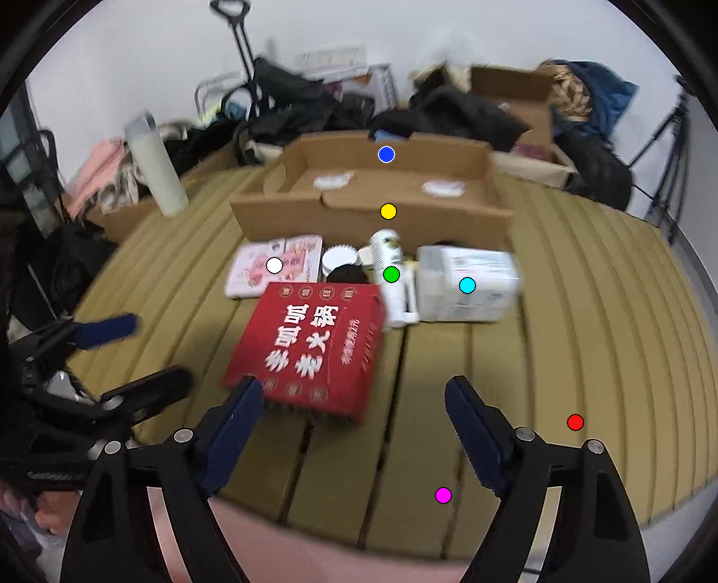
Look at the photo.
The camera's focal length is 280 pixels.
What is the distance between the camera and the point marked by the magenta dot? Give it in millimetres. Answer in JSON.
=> {"result_mm": 150}
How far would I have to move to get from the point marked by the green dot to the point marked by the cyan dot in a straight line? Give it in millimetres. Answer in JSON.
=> {"result_mm": 68}
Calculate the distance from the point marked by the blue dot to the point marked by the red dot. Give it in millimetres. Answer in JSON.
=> {"result_mm": 432}
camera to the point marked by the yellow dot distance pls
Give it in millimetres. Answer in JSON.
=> {"result_mm": 261}
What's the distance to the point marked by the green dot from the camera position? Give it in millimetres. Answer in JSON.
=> {"result_mm": 232}
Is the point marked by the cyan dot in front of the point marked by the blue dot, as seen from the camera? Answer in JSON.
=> {"result": true}
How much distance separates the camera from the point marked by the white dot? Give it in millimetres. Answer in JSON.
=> {"result_mm": 278}
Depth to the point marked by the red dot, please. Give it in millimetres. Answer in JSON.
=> {"result_mm": 160}
